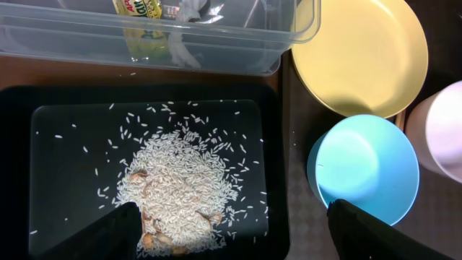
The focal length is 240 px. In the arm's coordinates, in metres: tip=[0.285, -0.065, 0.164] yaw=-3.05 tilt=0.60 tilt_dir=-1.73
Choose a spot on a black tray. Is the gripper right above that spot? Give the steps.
Black tray: pixel (22, 98)
Where the gripper would land: (206, 179)
Offset right in the image ≈ -0.181 m
Offset up in the image ≈ 0.080 m
Image right, in the arm's axes = (cos(yaw), sin(yaw)) = (cos(-3.05), sin(-3.05)) = (-0.996, -0.091)
Image up, in the arm's axes = (-sin(yaw), cos(yaw)) = (0.091, -0.996)
Move = offset right * image right + offset up * image up = -0.181 * (-0.996, -0.091) + 0.080 * (0.091, -0.996) = (0.188, -0.063) m
Target = tip + move = (0.285, -0.065) + (0.188, -0.063) = (0.473, -0.128) m
Length of the move = sqrt(0.188^2 + (-0.063)^2) = 0.198 m
Lined up (within 0.02 m)? 0.198 >= 0.02, so no
